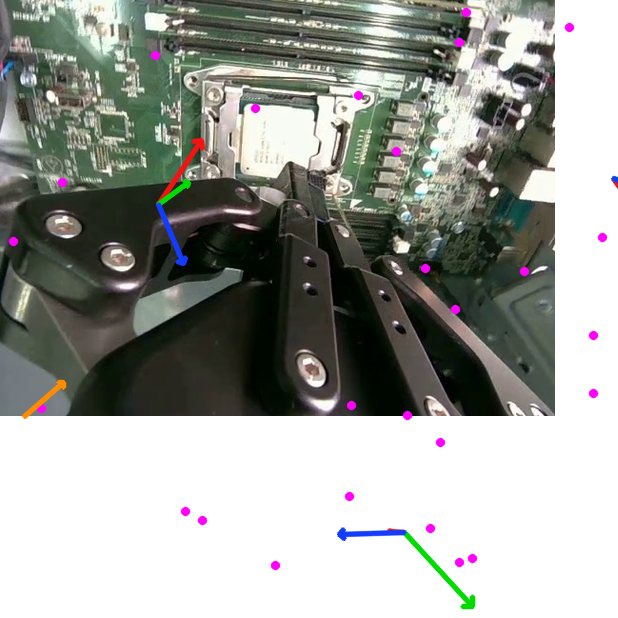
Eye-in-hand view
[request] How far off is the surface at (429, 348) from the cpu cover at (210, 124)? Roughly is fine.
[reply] roughly 155mm
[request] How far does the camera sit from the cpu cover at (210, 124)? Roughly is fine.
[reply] roughly 206mm
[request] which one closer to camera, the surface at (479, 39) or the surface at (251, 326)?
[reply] the surface at (251, 326)
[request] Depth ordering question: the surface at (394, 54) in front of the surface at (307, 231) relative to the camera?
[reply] no
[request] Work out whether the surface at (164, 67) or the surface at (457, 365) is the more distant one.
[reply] the surface at (164, 67)
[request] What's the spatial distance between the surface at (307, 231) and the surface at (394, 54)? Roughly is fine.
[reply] roughly 130mm
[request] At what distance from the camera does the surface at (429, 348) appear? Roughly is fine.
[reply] roughly 100mm
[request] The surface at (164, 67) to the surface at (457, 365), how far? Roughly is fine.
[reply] roughly 185mm
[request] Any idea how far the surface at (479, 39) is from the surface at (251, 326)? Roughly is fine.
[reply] roughly 178mm
